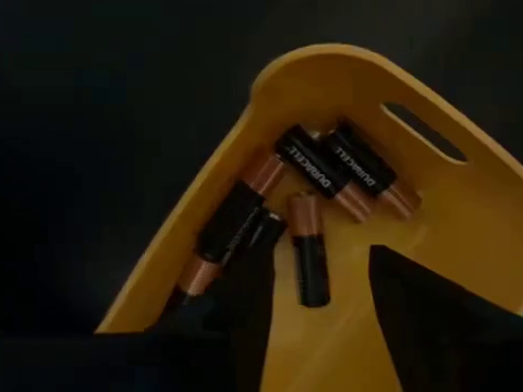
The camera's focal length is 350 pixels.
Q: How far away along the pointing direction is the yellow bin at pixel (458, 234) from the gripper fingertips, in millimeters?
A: Close to 32 millimetres.
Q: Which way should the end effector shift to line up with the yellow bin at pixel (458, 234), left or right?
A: The yellow bin at pixel (458, 234)? right.
